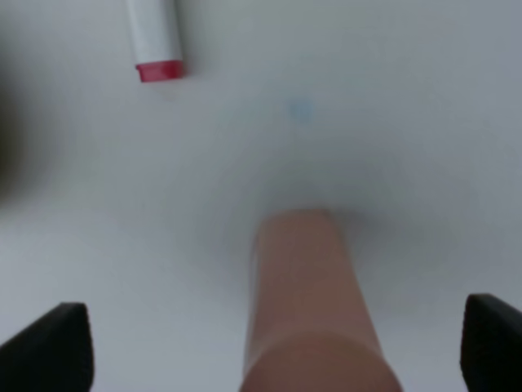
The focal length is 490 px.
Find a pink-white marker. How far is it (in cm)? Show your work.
Location: (152, 16)
Edges: (133, 42), (179, 35)
Apparent span = √((179 − 133)² + (42 − 35)²) = 47 px
True span ≈ 1.4 cm
Distance = focal length × true span / apparent span = 490 × 1.4 / 47 = 14.6 cm
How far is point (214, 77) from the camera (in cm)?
16.2
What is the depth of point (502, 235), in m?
0.174
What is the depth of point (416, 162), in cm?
16.8
